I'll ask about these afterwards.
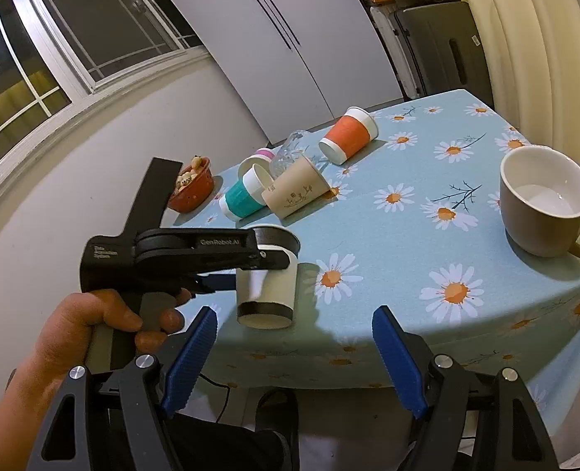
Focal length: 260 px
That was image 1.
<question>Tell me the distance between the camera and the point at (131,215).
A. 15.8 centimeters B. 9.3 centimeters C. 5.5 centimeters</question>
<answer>A</answer>
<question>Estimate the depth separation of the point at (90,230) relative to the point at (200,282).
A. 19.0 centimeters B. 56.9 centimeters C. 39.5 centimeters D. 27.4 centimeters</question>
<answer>C</answer>
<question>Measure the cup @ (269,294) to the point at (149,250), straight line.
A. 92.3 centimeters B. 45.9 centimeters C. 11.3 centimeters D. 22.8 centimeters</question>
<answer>C</answer>
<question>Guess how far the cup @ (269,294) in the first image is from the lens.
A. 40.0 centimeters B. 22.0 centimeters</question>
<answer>B</answer>
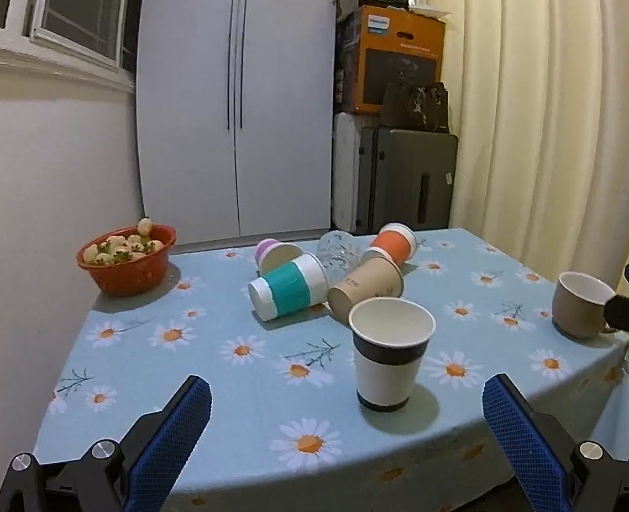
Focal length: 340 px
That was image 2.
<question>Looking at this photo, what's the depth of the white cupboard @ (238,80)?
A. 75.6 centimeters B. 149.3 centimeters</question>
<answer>B</answer>
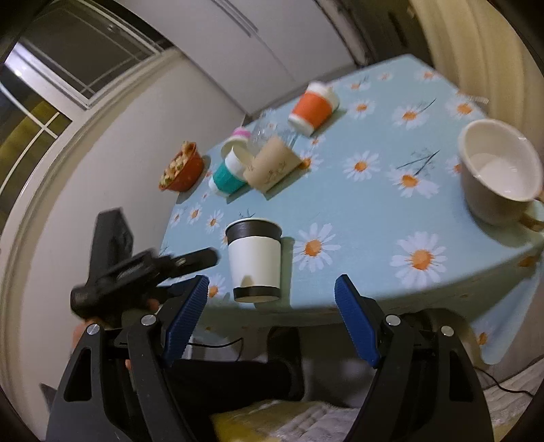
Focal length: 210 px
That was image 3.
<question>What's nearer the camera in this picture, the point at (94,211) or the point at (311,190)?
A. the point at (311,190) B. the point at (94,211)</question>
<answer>A</answer>
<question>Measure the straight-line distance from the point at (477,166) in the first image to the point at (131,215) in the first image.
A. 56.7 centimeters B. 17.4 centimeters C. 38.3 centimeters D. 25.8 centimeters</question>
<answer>C</answer>
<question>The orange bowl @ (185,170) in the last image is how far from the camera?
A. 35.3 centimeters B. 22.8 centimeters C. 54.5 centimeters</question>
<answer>C</answer>
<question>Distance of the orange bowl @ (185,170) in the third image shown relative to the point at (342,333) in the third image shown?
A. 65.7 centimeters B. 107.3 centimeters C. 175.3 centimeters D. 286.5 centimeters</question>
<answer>A</answer>
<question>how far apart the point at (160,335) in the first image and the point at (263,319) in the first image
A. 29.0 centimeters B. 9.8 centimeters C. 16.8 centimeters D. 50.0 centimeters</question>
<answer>B</answer>
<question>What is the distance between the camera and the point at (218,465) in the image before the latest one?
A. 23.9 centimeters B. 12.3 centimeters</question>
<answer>A</answer>
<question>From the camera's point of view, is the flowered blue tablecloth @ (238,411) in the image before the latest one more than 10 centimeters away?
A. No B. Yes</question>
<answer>B</answer>
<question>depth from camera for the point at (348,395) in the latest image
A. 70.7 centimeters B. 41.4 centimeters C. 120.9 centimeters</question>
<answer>B</answer>
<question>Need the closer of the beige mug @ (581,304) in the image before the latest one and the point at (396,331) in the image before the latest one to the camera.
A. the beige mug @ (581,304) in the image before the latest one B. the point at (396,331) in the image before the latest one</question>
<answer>B</answer>
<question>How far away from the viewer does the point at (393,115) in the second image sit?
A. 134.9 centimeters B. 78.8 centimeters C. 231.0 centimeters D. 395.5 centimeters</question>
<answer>A</answer>
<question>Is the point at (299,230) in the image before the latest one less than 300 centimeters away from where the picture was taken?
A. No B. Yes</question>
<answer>B</answer>
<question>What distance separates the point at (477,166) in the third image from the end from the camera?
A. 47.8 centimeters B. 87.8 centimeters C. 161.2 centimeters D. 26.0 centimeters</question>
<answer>D</answer>
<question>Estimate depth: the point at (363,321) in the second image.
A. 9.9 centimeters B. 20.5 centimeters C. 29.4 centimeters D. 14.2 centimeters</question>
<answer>C</answer>
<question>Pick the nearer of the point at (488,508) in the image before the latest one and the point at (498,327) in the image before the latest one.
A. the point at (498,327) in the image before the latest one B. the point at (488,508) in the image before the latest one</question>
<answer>A</answer>
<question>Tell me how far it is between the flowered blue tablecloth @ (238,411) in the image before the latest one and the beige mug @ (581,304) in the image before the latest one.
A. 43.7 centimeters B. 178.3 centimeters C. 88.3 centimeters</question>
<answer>A</answer>
